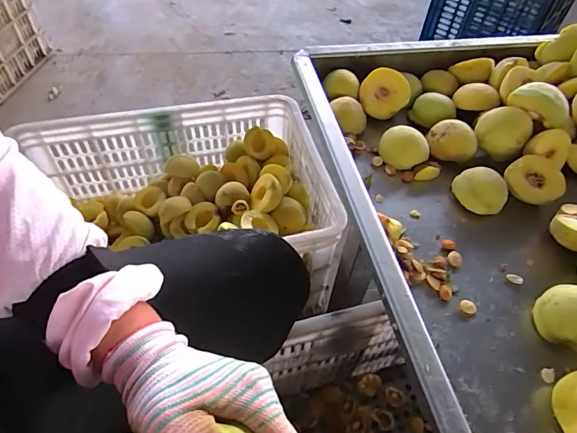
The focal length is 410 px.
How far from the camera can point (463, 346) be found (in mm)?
377

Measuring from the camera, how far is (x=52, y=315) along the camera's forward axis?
0.838 feet

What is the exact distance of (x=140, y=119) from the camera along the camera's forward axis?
767 mm

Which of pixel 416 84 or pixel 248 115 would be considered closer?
pixel 416 84

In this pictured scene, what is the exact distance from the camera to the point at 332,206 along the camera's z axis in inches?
25.55

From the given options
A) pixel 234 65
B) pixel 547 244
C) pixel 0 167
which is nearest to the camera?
pixel 0 167

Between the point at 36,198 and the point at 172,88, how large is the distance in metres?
1.115

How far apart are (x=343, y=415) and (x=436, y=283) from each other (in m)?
0.381

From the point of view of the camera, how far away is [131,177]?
863 mm

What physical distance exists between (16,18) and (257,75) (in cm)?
70.5

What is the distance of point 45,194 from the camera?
28.5cm

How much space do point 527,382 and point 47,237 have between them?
1.320 ft

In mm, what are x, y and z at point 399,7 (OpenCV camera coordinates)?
(451, -847, 1698)

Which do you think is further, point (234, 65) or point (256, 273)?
point (234, 65)

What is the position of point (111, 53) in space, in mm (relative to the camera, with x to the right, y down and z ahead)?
(-594, -546, 1402)

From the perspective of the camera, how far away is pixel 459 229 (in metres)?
0.465

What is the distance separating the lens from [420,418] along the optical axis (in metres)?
0.677

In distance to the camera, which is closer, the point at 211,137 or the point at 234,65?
the point at 211,137

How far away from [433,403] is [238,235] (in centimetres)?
25.0

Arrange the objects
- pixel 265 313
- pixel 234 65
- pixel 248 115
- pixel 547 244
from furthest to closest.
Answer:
pixel 234 65 → pixel 248 115 → pixel 547 244 → pixel 265 313

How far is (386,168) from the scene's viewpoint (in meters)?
0.517

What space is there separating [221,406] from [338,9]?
174.2 centimetres

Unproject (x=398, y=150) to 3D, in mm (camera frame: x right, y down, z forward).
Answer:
(137, -82, 518)
